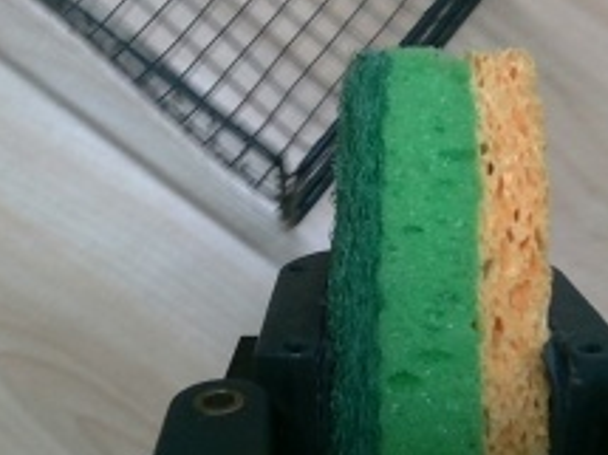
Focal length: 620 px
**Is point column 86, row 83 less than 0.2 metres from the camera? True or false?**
false

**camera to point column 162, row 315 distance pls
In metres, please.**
0.240 metres

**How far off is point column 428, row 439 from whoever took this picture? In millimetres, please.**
67 millimetres

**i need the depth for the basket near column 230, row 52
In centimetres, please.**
25.9 centimetres

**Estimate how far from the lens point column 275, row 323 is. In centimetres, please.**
8.3 centimetres

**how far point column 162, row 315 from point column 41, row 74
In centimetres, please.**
10.7 centimetres

